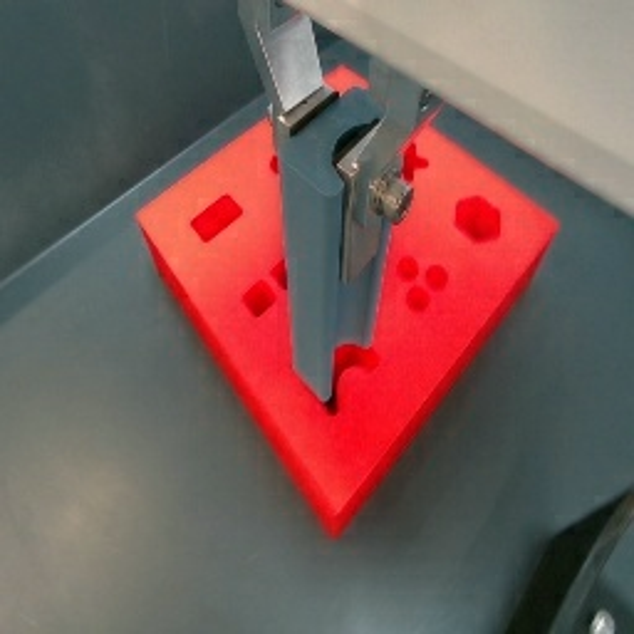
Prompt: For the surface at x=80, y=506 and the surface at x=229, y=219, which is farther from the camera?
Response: the surface at x=229, y=219

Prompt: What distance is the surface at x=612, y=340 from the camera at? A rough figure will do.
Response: 12 inches

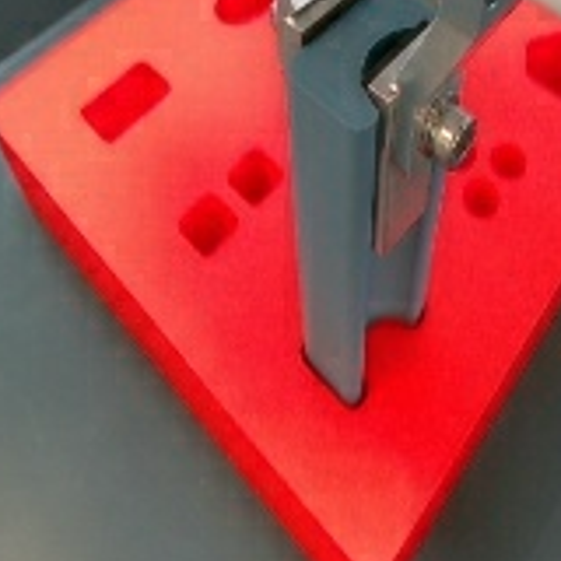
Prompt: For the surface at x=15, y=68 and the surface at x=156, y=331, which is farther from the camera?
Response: the surface at x=15, y=68

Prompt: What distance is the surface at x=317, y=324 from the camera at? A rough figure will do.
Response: 7 inches

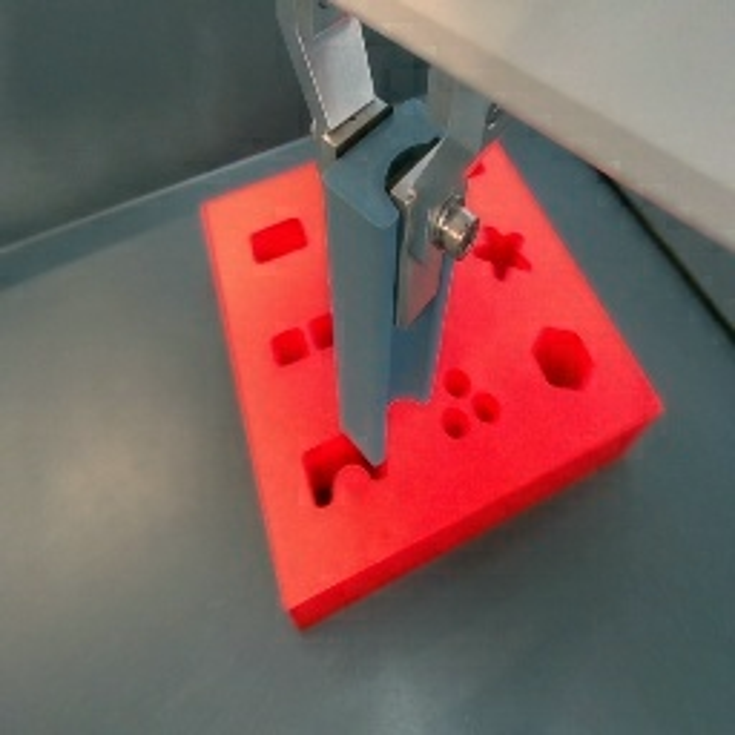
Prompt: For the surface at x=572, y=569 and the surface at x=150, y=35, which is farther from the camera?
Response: the surface at x=150, y=35

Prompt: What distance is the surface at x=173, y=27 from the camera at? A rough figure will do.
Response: 14 inches

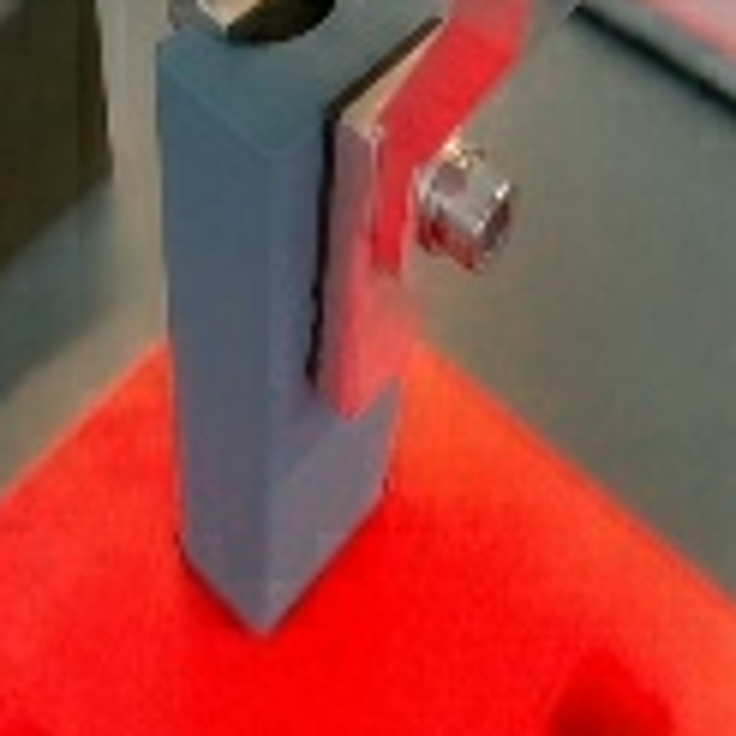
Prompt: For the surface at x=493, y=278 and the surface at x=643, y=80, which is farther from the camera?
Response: the surface at x=643, y=80

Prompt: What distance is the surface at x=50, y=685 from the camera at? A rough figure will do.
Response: 6 inches

